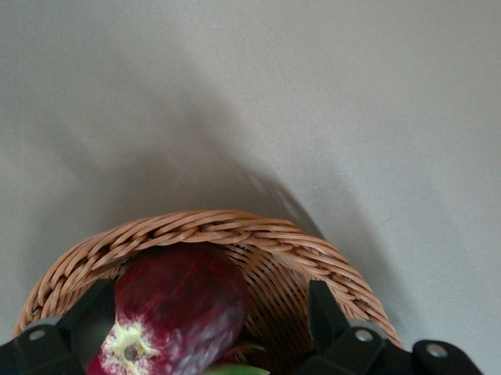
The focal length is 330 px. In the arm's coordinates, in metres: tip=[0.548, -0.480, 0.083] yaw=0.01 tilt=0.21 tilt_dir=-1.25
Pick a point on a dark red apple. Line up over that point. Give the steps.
Dark red apple: pixel (181, 303)
Going straight down, the gripper lands at: (211, 271)
Gap right in the picture ~ -0.016 m
Gap up in the picture ~ -0.008 m
Picture right, in the arm's axes = (cos(yaw), sin(yaw)) = (cos(0.01), sin(0.01)) = (1.000, 0.010)
Picture up, in the arm's axes = (-sin(yaw), cos(yaw)) = (-0.010, 1.000)
Move = gap right * picture right + gap up * picture up = -0.016 * (1.000, 0.010) + (-0.008) * (-0.010, 1.000) = (-0.016, -0.008) m
Target = tip + move = (0.548, -0.480) + (-0.016, -0.008) = (0.532, -0.488) m
Distance to move = sqrt((-0.016)**2 + (-0.008)**2) = 0.018 m
Lined up before moving (within 0.02 m)? 0.018 < 0.02, so yes
